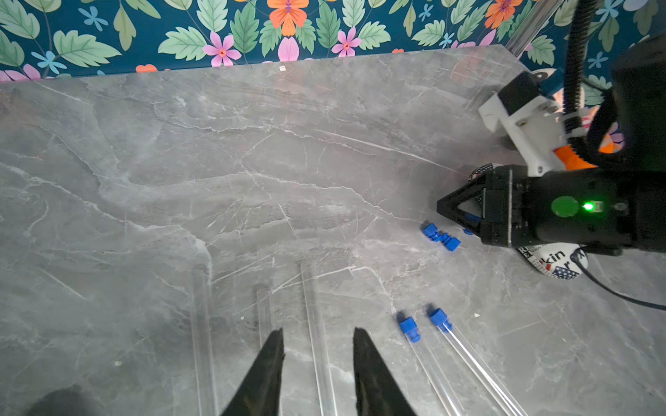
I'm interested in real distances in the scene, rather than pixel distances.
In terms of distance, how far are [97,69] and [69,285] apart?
35.3 cm

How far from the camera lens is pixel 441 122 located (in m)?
0.412

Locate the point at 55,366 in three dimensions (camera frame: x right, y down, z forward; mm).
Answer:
(-230, 128, 200)

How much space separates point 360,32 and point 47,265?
1.896 ft

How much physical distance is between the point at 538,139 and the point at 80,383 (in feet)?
1.482

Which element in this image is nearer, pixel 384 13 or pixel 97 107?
pixel 97 107

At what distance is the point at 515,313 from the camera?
26.7cm

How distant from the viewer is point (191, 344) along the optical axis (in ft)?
0.719

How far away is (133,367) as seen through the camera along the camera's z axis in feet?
0.676

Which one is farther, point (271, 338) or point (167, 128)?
point (167, 128)

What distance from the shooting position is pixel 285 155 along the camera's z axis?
1.106 ft

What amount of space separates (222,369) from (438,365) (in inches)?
8.26

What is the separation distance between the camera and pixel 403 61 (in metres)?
0.493

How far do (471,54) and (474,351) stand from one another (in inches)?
23.17

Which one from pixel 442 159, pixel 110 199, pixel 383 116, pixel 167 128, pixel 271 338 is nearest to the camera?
pixel 271 338

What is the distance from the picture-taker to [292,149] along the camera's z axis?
34.4 centimetres

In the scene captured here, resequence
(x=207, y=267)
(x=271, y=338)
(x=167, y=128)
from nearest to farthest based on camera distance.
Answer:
(x=271, y=338) → (x=207, y=267) → (x=167, y=128)

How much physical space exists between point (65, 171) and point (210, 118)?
0.183 metres

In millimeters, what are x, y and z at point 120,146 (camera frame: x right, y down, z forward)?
(-271, -78, 313)

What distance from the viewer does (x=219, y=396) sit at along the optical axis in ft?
0.669

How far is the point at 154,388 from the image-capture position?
201 mm

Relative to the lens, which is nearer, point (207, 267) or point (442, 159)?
point (207, 267)

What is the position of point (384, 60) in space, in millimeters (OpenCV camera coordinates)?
(129, -289, 485)
